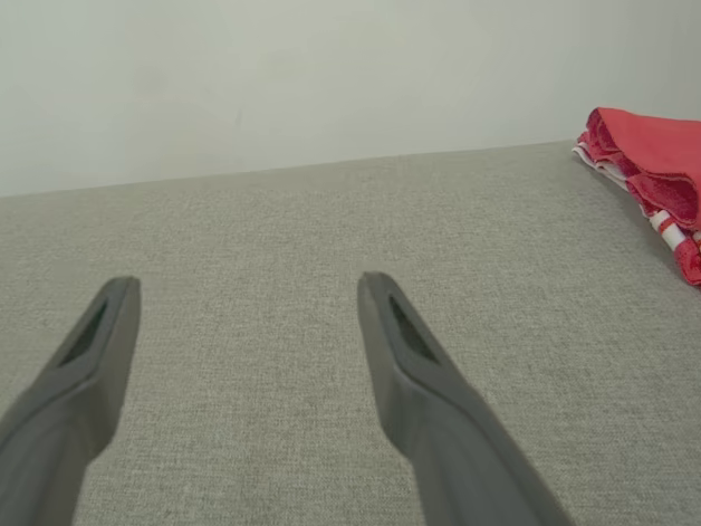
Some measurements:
Input: What's the depth of pixel column 529, row 289 in this frame, in mm?
Output: Depth: 282 millimeters.
Input: Depth reading at pixel column 583, row 478, in mm?
Output: It's about 202 millimeters away.
Input: In this picture, how far from the camera is pixel column 611, row 151, in mm?
Output: 372 millimeters, roughly.
Input: From the camera's point of view, is pixel column 103, row 102 more than 300 millimeters away?
Output: Yep.
Input: Please determine how far apart pixel column 454, row 171 and pixel column 583, row 478 are. [mm]
Output: My estimate is 258 millimeters.
Input: What's the depth of pixel column 448, row 442 in this frame, in mm?
Output: About 78 millimeters.
